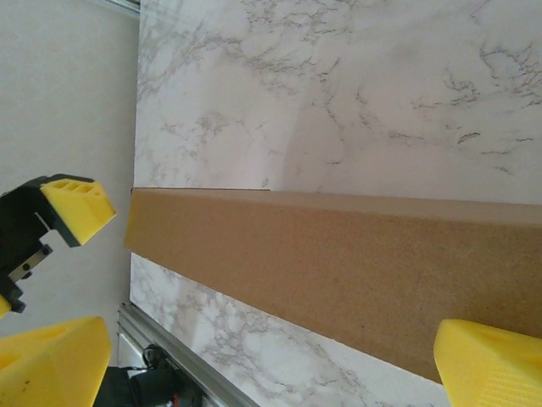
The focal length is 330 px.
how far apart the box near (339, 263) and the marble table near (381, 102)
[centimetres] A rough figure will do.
21
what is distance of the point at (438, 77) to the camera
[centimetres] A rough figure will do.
25
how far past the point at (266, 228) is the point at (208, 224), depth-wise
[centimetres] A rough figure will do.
4
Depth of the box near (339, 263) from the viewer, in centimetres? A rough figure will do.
12
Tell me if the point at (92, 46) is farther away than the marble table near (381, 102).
Yep
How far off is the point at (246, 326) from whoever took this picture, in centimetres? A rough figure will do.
43
